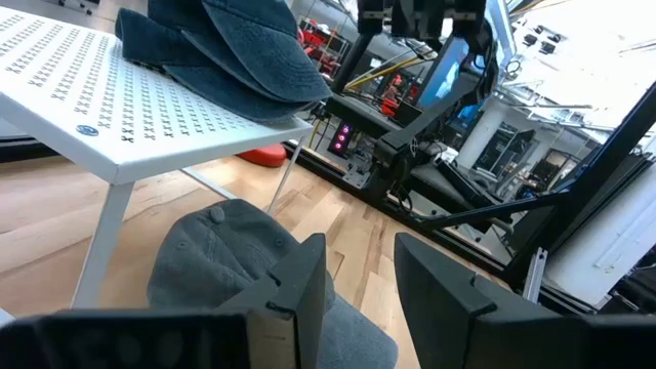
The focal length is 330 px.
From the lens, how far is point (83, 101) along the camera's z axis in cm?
18.9

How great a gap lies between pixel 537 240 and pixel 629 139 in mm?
236

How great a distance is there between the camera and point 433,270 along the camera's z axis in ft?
0.25

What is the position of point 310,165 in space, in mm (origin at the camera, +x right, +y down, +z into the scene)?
(-47, -51, 764)

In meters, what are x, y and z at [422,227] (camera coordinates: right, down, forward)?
(0.199, 0.084, 0.716)

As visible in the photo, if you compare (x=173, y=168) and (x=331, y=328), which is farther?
(x=331, y=328)

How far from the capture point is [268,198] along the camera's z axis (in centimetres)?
54.9

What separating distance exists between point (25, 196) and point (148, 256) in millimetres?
131

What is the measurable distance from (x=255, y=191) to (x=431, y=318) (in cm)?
50.0

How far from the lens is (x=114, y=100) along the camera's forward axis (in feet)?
0.69

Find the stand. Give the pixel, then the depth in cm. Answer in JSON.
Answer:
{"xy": [144, 141], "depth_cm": 18.2}

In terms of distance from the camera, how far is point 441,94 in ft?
2.99

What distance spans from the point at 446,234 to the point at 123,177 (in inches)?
27.39

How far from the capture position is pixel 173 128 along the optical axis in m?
0.22

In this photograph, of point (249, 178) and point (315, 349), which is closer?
point (315, 349)

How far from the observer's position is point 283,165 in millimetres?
718

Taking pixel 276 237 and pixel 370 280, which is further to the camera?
pixel 370 280

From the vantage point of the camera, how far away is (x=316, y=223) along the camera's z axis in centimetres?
53.8
